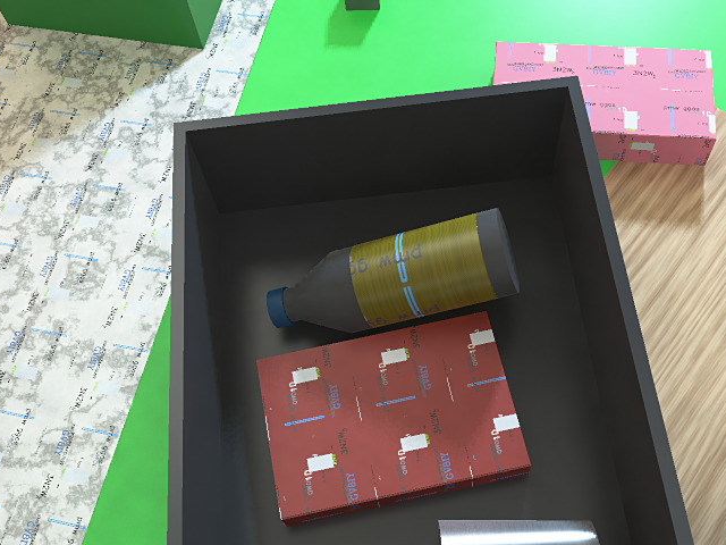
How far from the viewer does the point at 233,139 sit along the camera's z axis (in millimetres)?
694

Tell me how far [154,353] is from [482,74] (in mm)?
380

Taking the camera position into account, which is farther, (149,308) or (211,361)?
(149,308)

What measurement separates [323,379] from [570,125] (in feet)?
0.856

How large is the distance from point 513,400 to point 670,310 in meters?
0.145

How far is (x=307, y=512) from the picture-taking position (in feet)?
2.092

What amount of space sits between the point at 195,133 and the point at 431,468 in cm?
29.8

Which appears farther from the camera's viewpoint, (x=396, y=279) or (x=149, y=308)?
(x=149, y=308)

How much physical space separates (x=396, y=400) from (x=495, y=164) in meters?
0.216

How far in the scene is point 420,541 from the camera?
25.38 inches

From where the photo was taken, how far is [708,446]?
2.173ft

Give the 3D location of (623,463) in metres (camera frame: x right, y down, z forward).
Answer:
(0.178, 0.130, 0.630)

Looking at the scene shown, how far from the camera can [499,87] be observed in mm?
676

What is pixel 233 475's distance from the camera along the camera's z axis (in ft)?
2.221

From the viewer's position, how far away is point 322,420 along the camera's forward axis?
2.189 ft

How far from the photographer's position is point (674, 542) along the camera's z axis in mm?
525

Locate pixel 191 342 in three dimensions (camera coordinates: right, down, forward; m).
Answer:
(-0.116, 0.047, 0.622)

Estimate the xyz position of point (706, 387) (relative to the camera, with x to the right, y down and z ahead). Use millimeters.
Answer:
(254, 85, 683)

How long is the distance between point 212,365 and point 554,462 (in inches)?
10.19

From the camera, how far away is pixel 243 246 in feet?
2.515
